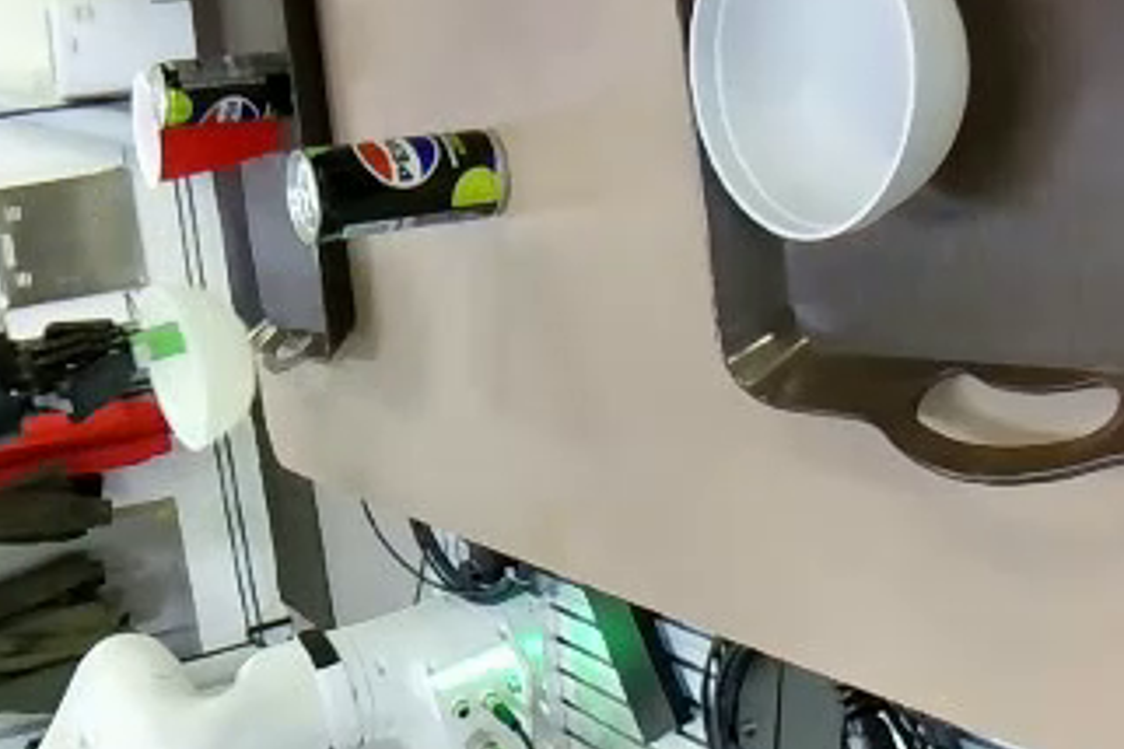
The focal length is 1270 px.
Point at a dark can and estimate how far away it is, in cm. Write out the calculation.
Location: (411, 180)
Opposite edges: (288, 200), (506, 169)
Apparent size = √((506 − 288)² + (200 − 169)²) = 220 px
True size ≈ 12.3 cm
Distance = focal length × true size / apparent size = 1270 × 12.3 / 220 = 71.0 cm
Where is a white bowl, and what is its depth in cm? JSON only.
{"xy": [824, 26], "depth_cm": 42.4}
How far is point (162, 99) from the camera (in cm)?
90.3
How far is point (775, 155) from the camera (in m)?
0.436
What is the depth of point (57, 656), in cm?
451.1
